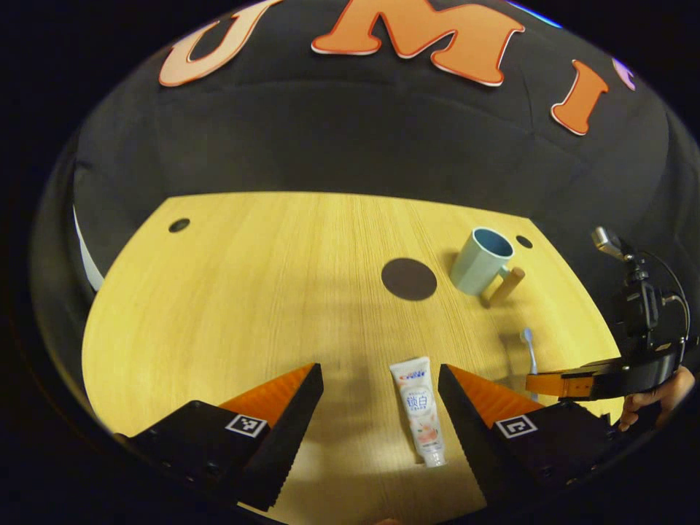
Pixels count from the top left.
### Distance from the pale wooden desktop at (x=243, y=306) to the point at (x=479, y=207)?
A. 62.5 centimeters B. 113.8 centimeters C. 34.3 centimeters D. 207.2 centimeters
A. 62.5 centimeters

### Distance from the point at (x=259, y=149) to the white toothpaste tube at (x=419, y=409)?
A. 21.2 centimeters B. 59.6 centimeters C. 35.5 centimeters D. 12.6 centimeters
B. 59.6 centimeters

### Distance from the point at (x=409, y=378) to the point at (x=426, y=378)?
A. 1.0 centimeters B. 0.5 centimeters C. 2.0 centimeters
C. 2.0 centimeters

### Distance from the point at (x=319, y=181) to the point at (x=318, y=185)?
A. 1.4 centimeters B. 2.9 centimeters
A. 1.4 centimeters

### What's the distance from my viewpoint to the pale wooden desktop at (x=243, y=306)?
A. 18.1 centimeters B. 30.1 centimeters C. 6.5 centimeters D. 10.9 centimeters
B. 30.1 centimeters

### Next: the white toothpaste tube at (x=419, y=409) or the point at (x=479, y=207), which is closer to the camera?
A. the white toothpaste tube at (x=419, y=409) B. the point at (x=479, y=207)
A. the white toothpaste tube at (x=419, y=409)

